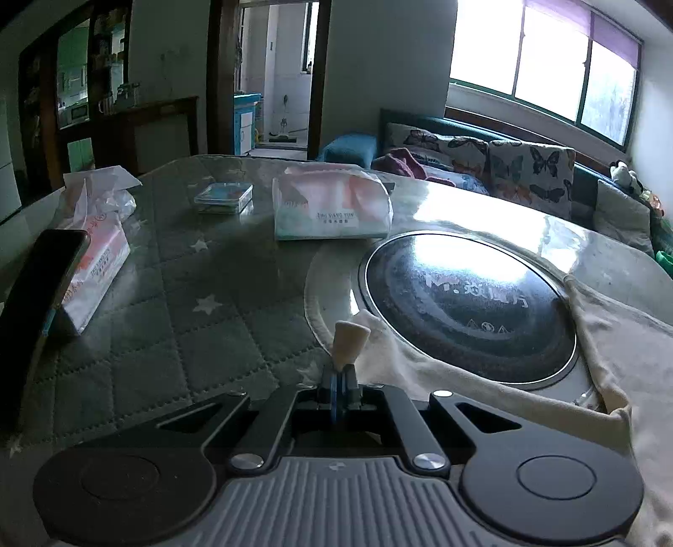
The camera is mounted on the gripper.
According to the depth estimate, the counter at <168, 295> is 10 in from the camera.
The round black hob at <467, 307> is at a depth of 11 in.
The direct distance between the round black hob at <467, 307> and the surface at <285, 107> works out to 168 in.
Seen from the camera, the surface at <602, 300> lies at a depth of 12 in.
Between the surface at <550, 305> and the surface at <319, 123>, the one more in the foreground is the surface at <550, 305>.
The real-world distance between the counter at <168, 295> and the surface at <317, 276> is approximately 5 in.
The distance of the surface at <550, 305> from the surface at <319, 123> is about 77 in.
